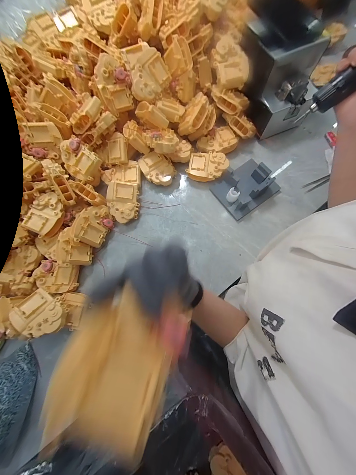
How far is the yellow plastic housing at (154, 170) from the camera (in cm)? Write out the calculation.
Edge pixels: (143, 155), (171, 183)
True span ≈ 10.3 cm
Apparent span = √((171 − 143)² + (183 − 155)²) = 40 px
Focal length ≈ 160 px
Distance = focal length × true span ÷ apparent span = 160 × 10.3 ÷ 40 = 41.2 cm
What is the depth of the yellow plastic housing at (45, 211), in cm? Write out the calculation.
Edge pixels: (55, 193), (33, 232)
True span ≈ 10.4 cm
Apparent span = √((55 − 33)² + (232 − 193)²) = 45 px
Distance = focal length × true span ÷ apparent span = 160 × 10.4 ÷ 45 = 37.0 cm
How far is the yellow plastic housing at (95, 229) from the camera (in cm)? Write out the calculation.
Edge pixels: (104, 205), (84, 243)
True span ≈ 10.0 cm
Apparent span = √((104 − 84)² + (243 − 205)²) = 43 px
Distance = focal length × true span ÷ apparent span = 160 × 10.0 ÷ 43 = 37.2 cm
